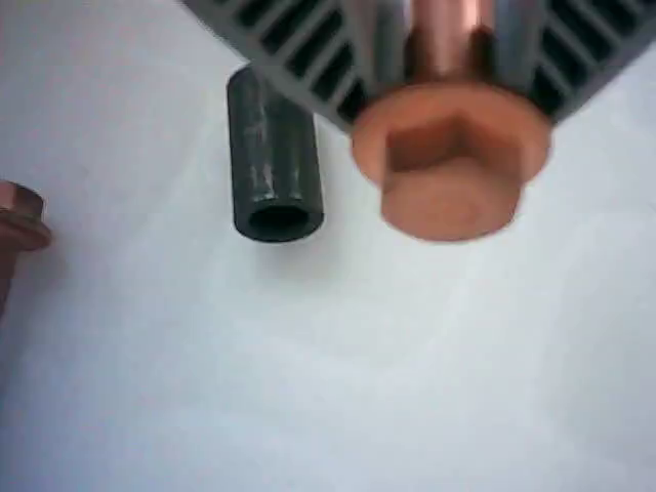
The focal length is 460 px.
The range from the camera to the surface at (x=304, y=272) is 22.1 centimeters.
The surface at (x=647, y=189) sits 19.7 centimeters from the camera.
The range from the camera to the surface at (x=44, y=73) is 18.2 centimeters.
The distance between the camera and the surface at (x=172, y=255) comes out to 21.8 centimeters.
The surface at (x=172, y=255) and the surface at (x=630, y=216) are 20.5 centimeters apart.
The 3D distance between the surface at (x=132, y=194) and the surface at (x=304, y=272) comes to 8.4 centimeters.
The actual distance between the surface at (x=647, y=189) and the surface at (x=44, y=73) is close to 25.0 centimeters.
